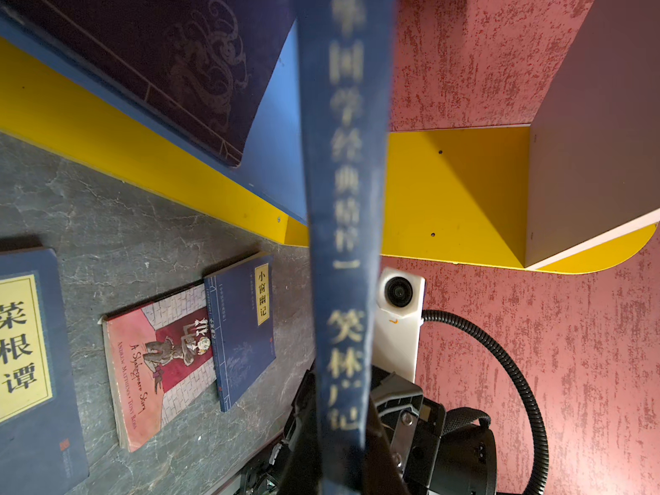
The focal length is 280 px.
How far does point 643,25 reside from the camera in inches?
6.68

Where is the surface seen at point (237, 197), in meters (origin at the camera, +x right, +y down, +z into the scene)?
(-0.130, -0.065, 0.404)

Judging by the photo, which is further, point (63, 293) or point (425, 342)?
point (425, 342)

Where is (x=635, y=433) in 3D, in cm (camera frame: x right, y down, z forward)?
(67.4, 38.2, 60.4)

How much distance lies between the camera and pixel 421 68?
1.967 ft

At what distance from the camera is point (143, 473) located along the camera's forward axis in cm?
31.7

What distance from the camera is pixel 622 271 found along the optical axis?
647 millimetres

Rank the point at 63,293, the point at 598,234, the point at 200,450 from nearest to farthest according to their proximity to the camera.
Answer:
the point at 598,234 < the point at 63,293 < the point at 200,450

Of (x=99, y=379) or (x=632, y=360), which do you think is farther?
(x=632, y=360)

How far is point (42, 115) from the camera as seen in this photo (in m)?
0.21

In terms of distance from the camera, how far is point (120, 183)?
10.69 inches

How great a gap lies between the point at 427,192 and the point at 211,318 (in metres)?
0.36

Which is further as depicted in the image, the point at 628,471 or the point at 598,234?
the point at 628,471

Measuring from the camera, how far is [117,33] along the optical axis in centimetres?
12.1

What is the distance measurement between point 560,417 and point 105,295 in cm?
90.9

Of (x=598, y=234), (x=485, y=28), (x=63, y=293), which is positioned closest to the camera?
(x=598, y=234)

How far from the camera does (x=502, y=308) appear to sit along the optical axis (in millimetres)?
726

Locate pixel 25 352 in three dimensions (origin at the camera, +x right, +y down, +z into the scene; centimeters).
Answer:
(-21.6, 7.0, 21.0)

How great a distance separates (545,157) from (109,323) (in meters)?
0.49

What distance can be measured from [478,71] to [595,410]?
75.9cm

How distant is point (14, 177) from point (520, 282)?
89.0cm

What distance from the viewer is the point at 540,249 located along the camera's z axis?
12.81 inches

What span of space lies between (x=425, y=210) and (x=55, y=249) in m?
0.43
